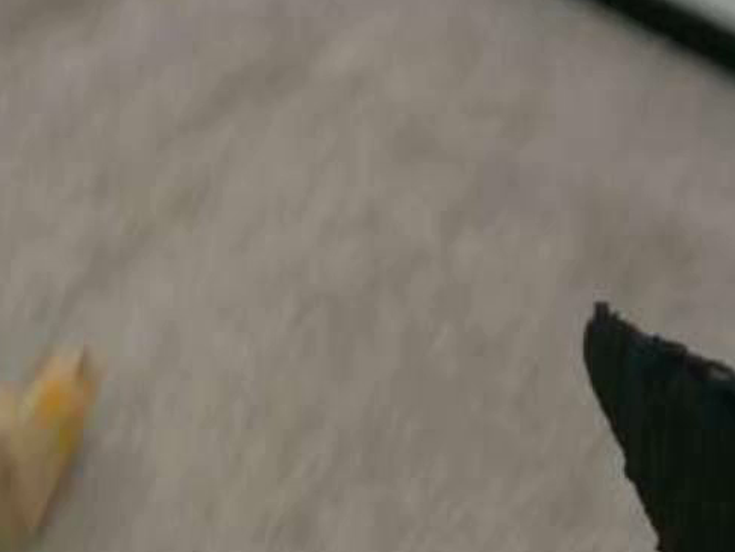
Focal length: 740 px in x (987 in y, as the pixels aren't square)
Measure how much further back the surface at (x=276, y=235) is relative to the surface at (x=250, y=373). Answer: About 0.107 m
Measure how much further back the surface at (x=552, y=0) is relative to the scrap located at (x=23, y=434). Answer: About 0.786 m
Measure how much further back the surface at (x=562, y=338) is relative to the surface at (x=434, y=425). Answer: About 0.104 m
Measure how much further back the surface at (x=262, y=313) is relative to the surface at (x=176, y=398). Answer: About 0.077 m
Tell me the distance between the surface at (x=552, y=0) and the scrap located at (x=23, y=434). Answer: About 0.962 m
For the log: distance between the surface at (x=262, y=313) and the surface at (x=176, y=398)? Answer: About 0.099 m
